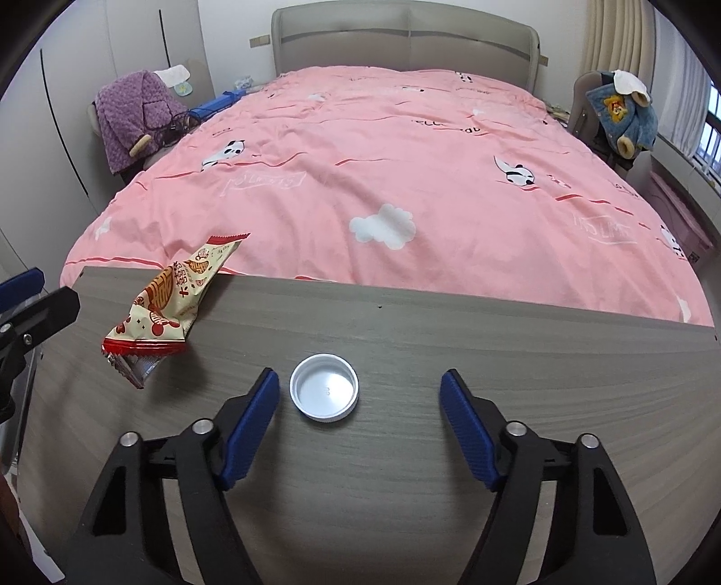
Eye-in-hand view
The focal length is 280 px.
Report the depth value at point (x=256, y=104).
78.3 cm
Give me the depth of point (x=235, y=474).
6.0 cm
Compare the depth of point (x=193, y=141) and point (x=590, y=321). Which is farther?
point (x=193, y=141)
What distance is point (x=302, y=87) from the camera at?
91.6 cm
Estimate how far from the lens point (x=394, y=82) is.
96.9 cm
